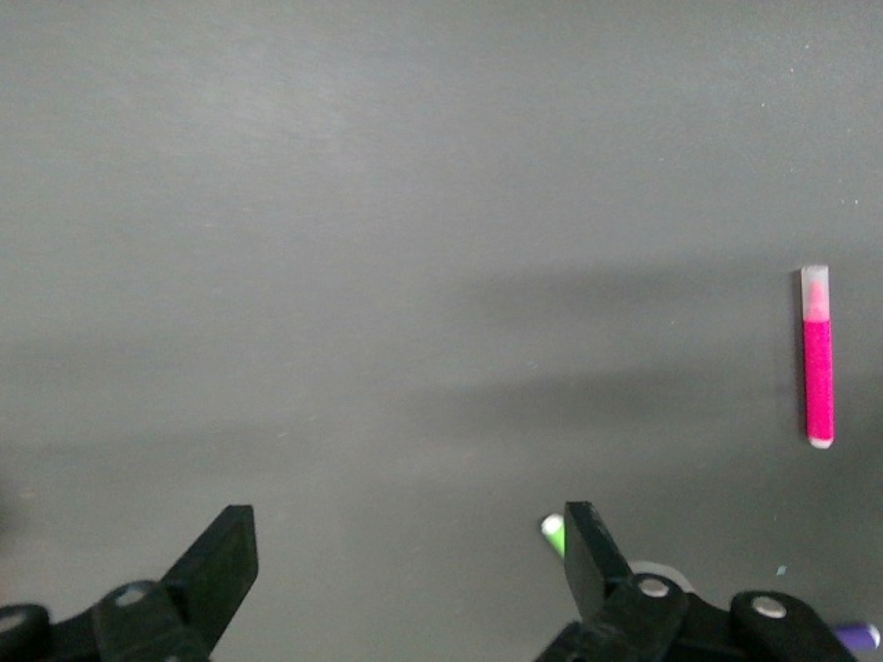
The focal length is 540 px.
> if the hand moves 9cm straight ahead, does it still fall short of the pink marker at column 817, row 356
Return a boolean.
true
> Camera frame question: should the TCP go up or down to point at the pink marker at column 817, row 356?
up
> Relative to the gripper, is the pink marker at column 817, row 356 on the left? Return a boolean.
false
